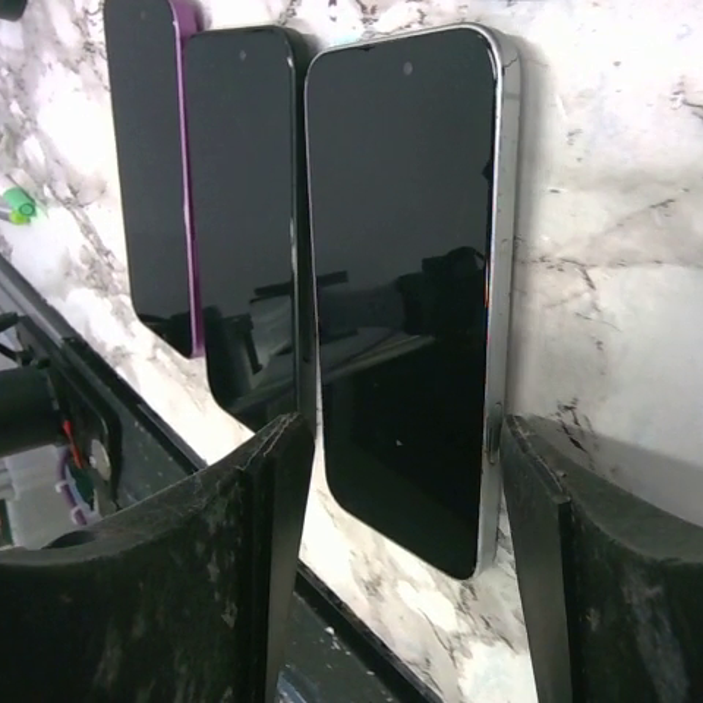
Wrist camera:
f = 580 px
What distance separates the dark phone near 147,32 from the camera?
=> About 22.1 centimeters.
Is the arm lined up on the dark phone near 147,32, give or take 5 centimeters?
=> No.
